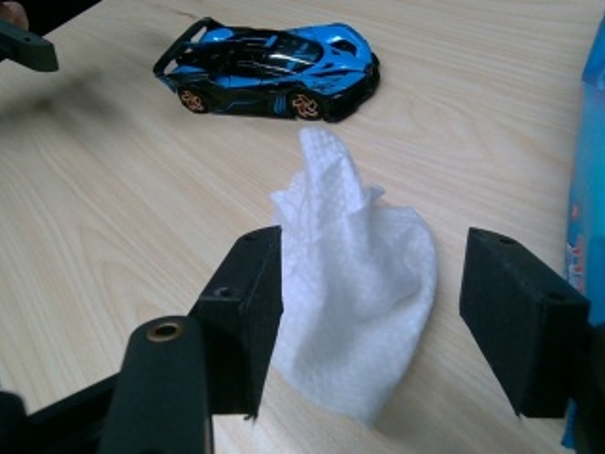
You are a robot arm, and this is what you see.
Relative to the camera, the wipe @ (354,284) sits at a depth of 158 mm.
Relative to the camera, the surface at (594,237) sits at a depth of 102 mm.
Relative to the camera, the car @ (269,72) sits at a depth of 255 mm.
Relative to the camera, the surface at (112,284) sits at a depth of 221 mm.
Relative to the camera, the surface at (496,390) sits at a depth of 134 mm.
Relative to the camera, the surface at (554,144) sits at a depth of 186 mm.
